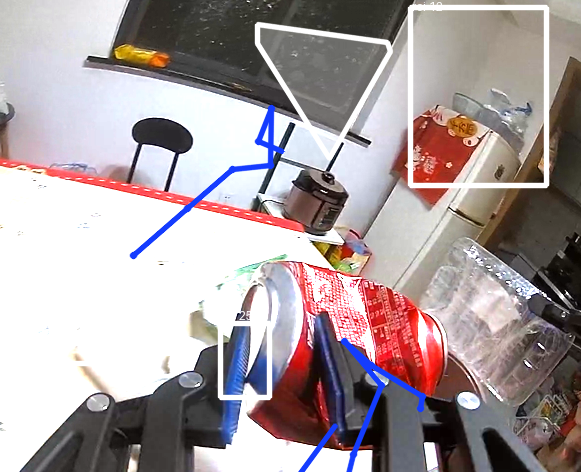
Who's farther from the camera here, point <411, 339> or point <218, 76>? point <218, 76>
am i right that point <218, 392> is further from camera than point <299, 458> no
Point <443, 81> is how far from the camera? ~164.6 cm
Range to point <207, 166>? ~148.1 cm
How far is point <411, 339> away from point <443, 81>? ~209.7 cm
